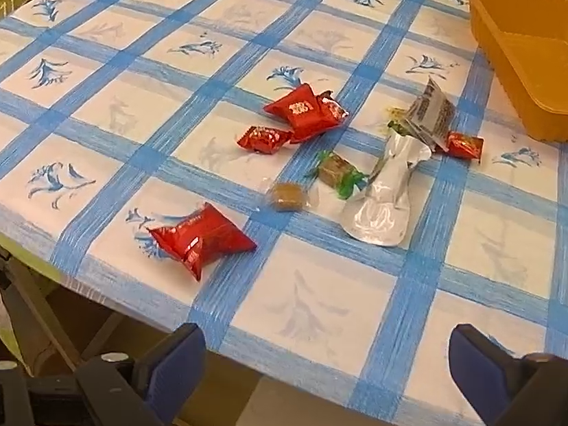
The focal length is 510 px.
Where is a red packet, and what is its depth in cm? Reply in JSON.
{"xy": [199, 239], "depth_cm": 32.3}
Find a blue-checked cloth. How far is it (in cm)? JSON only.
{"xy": [491, 254], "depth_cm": 38.9}
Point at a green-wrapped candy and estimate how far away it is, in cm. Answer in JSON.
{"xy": [337, 171], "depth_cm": 40.8}
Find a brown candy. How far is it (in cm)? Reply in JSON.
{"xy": [287, 196], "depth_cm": 38.9}
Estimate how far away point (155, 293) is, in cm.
33.0
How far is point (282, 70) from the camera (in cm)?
51.9
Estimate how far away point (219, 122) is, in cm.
45.3
